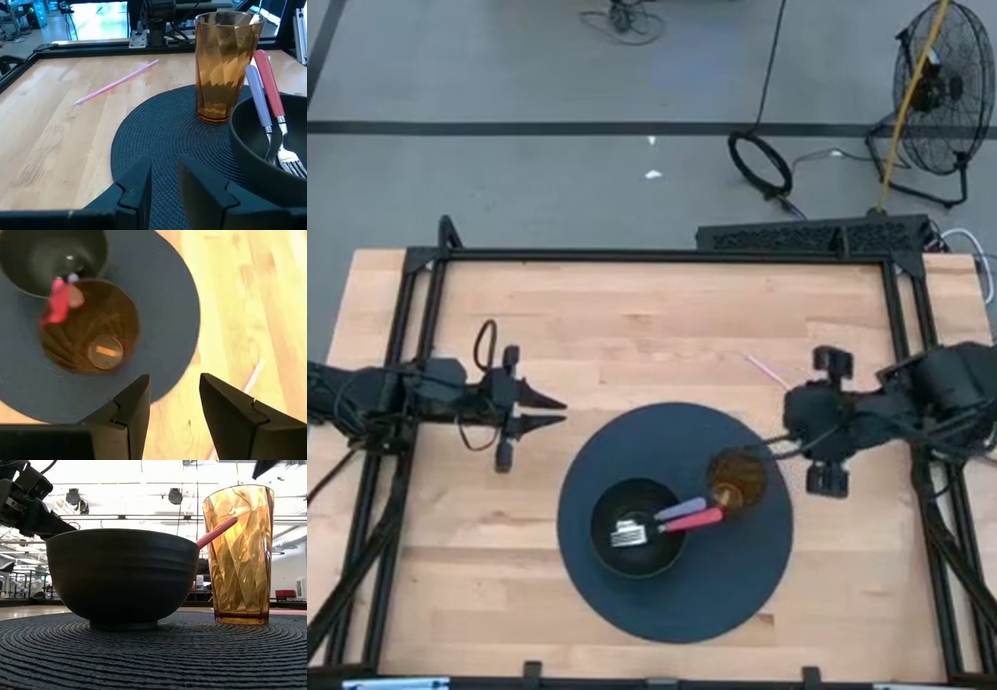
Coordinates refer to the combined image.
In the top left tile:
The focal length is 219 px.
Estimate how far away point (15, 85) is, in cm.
53.4
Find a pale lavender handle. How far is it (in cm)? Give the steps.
Pixel: (257, 91)
Endpoints: (249, 64), (267, 125)
Apparent size = sqrt((267 - 249)^2 + (125 - 64)^2) = 64 px
True size ≈ 8.4 cm
Distance = focal length * true size / apparent size = 219 * 8.4 / 64 = 28.7 cm
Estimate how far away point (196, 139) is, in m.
0.342
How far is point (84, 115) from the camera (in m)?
0.416
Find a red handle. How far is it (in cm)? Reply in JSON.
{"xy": [272, 88], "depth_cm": 28.1}
